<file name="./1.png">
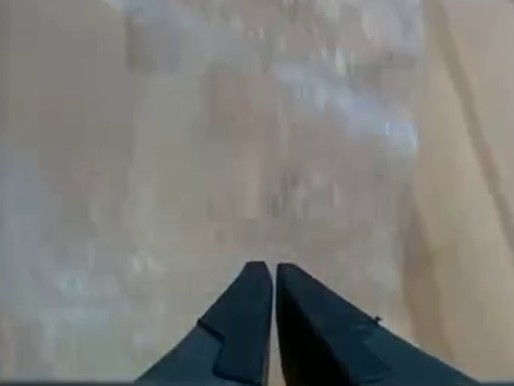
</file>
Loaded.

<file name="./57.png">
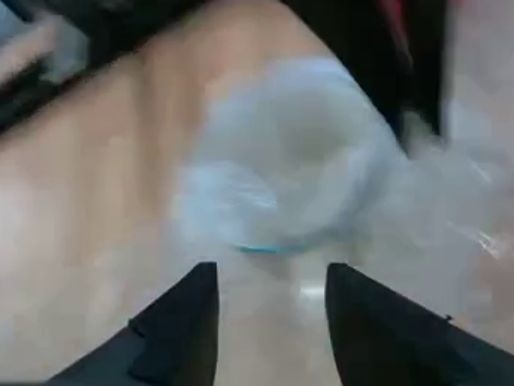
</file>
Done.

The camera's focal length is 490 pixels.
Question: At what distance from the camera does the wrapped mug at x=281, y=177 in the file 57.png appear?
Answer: approx. 0.336 metres

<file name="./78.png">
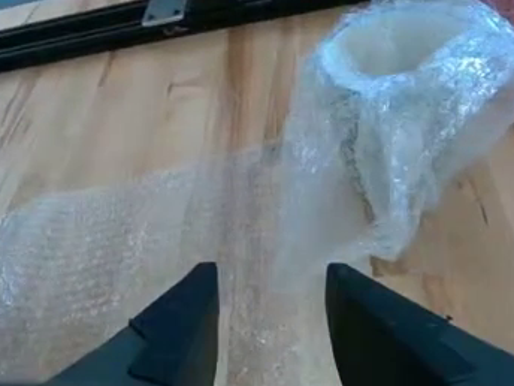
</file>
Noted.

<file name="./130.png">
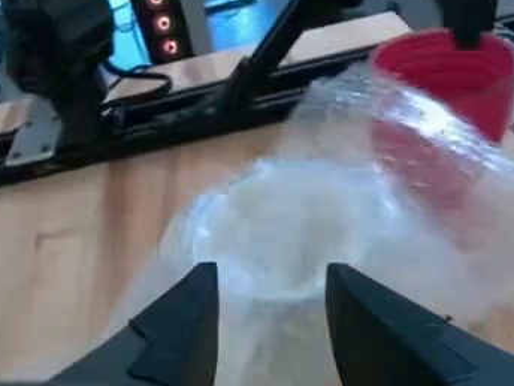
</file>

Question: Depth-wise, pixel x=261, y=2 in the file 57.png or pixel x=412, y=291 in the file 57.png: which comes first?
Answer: pixel x=412, y=291 in the file 57.png

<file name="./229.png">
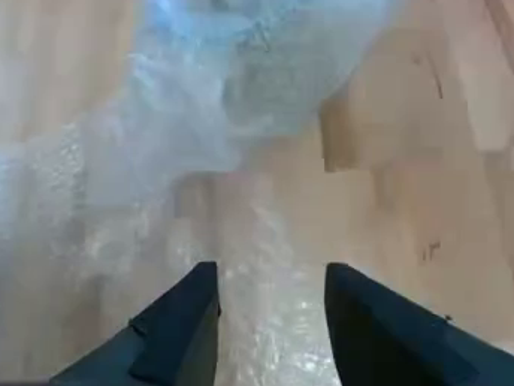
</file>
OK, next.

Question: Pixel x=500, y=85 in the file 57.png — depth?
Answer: approx. 0.289 metres

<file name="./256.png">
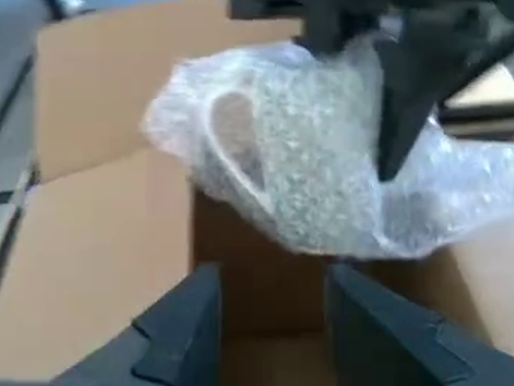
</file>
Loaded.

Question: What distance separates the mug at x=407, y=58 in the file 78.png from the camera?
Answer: approx. 0.302 metres

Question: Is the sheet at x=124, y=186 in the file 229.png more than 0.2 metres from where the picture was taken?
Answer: yes

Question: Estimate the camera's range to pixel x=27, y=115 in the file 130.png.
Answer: approx. 0.519 metres

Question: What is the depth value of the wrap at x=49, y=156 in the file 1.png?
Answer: approx. 0.169 metres

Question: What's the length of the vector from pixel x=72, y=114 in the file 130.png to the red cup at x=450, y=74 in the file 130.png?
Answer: approx. 0.322 metres

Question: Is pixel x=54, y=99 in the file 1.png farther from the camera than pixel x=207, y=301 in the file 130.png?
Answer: yes

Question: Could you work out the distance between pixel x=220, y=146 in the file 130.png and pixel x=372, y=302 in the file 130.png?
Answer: approx. 0.384 metres

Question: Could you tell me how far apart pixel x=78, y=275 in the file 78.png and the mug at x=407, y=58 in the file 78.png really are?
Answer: approx. 0.277 metres

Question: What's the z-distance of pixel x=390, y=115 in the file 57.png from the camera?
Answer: approx. 0.146 metres

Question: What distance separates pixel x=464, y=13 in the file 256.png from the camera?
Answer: approx. 0.198 metres

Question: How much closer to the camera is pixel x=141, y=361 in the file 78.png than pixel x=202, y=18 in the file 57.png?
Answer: 0.412 metres

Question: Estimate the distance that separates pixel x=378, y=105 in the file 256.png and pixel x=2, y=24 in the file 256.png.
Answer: approx. 3.296 metres

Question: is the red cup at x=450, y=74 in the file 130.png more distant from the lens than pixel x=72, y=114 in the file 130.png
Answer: no

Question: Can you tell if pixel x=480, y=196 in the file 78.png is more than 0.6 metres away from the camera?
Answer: no

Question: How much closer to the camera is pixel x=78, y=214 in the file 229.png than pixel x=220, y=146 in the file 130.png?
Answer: 0.105 metres

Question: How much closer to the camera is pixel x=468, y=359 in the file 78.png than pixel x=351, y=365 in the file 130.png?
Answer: 0.023 metres

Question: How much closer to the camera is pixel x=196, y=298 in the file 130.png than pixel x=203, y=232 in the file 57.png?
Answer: 0.264 metres

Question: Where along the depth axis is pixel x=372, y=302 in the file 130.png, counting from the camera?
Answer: approx. 0.083 metres

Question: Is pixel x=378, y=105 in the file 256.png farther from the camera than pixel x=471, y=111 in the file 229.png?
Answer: no

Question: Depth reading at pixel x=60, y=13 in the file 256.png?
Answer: approx. 2.853 metres

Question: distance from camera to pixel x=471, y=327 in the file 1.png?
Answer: approx. 0.168 metres

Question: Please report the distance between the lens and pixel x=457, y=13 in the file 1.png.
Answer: approx. 0.219 metres

